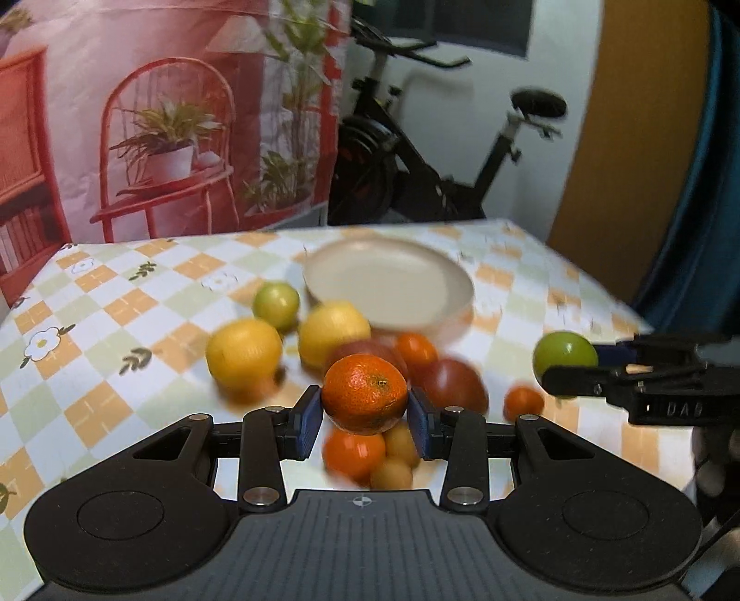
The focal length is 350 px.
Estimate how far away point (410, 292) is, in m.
0.409
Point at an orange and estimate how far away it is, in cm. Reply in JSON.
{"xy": [363, 393], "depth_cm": 14.0}
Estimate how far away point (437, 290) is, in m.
0.420
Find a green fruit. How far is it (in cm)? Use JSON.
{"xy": [276, 303], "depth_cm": 32.0}
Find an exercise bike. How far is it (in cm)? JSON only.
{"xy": [368, 184], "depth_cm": 140.0}
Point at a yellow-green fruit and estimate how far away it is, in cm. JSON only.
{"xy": [245, 351], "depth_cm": 24.9}
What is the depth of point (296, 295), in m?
0.337
